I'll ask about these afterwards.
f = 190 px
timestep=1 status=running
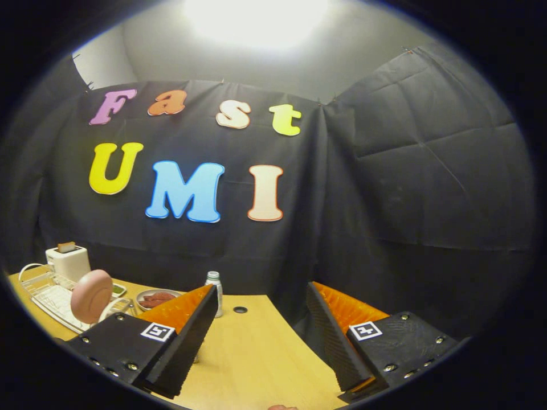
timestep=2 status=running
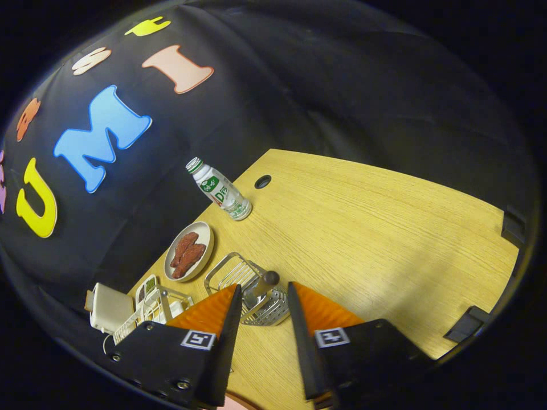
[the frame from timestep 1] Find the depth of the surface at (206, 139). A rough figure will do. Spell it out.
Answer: Eighty-four centimetres.
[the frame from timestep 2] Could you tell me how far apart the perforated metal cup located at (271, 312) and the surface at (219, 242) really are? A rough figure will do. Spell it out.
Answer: Twenty-seven centimetres.
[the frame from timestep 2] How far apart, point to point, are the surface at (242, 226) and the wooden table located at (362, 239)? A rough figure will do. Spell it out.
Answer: Twenty-seven centimetres.
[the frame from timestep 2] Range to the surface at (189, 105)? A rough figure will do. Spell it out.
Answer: Fifty-two centimetres.
